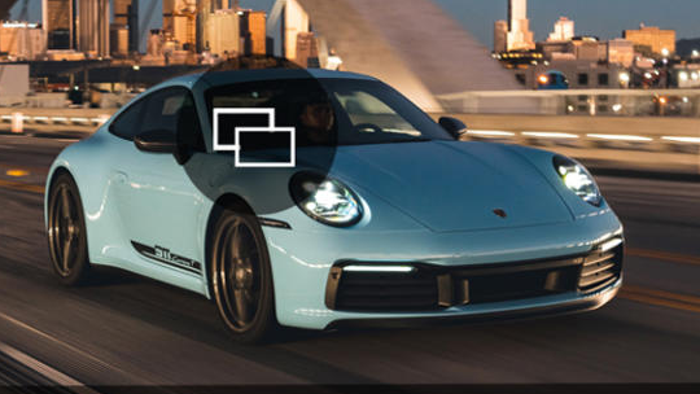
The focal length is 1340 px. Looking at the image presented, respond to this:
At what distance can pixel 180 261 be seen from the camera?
6.85 metres

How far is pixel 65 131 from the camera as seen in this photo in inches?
1502

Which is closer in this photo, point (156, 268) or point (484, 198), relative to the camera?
point (484, 198)

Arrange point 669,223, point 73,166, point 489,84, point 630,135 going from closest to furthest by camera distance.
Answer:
point 73,166, point 669,223, point 630,135, point 489,84

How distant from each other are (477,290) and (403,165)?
845 mm

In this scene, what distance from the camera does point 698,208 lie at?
1337 cm

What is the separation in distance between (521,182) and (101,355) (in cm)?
212

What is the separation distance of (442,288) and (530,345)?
80cm

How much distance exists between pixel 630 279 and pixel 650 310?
1194 millimetres

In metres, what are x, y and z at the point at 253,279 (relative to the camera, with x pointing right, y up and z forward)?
(-0.45, -0.38, 6.26)

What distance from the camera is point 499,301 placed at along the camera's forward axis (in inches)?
228

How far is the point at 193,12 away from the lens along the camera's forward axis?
164 feet

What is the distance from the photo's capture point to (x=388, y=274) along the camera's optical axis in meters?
5.74

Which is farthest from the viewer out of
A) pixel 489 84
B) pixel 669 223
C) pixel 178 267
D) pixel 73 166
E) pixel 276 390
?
pixel 489 84

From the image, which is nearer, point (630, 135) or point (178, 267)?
point (178, 267)

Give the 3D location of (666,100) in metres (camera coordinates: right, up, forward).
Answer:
(5.10, 1.57, 21.95)

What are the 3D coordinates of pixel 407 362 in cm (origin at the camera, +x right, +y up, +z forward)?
(25, -73, 601)

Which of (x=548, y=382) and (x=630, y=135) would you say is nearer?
(x=548, y=382)

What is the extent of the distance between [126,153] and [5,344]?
147 cm

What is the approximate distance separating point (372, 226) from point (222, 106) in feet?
4.81

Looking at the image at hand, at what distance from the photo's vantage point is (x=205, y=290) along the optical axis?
6632mm

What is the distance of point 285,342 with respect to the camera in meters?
6.39

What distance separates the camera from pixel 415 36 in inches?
1415
